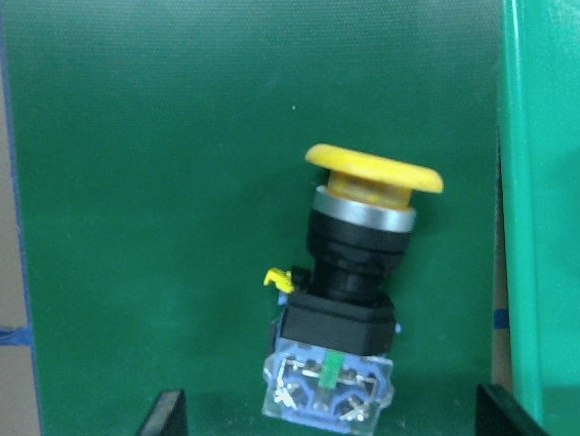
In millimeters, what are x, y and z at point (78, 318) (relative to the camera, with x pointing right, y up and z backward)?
(-67, -32, -150)

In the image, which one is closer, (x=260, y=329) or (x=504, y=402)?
(x=504, y=402)

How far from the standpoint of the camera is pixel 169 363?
153 millimetres

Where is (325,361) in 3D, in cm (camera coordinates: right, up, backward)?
(1.0, -4.1, -13.6)

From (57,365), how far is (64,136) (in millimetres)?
72

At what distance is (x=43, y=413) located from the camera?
0.501 ft

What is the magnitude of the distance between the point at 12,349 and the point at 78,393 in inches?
3.61

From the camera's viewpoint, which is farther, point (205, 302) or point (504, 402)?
point (205, 302)

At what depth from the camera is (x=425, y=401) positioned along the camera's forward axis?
6.15 inches

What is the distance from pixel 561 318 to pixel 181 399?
0.178 m

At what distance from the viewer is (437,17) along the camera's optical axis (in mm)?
144

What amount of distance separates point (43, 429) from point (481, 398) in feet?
0.452

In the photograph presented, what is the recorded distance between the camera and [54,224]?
0.482ft

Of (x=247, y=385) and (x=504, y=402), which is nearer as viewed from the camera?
(x=504, y=402)

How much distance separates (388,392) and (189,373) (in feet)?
0.208

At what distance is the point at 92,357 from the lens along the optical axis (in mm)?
152

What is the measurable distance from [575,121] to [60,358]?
8.95 inches

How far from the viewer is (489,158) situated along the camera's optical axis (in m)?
0.148

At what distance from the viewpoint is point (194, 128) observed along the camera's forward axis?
14.6 centimetres

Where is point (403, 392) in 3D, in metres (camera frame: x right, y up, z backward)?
(0.037, -0.057, -0.156)

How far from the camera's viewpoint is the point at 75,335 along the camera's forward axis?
15.1 centimetres
